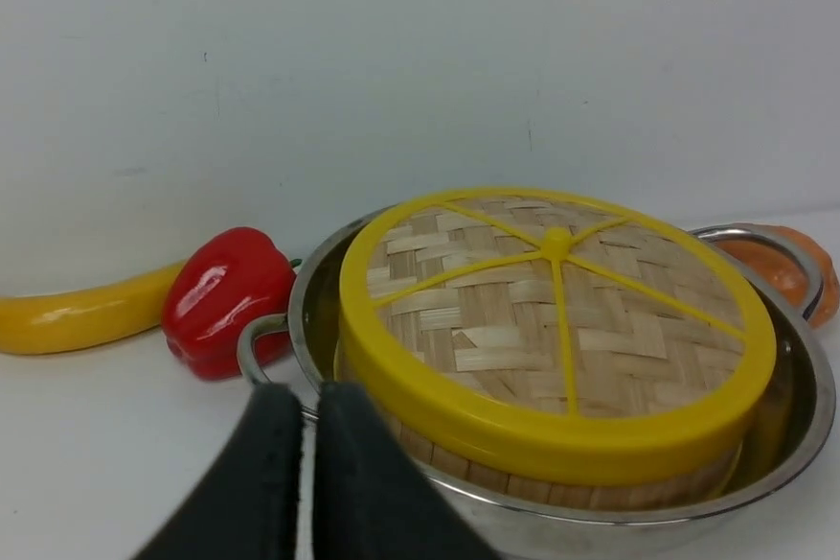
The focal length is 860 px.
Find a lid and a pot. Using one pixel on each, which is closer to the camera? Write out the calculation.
Lid: at (559, 332), depth ≈ 41.8 cm
Pot: at (533, 530), depth ≈ 36.7 cm
Comparison: 36.7 < 41.8
Closer to the camera: pot
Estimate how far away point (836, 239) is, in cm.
67.6
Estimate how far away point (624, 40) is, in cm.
58.6
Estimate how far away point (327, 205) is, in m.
0.605
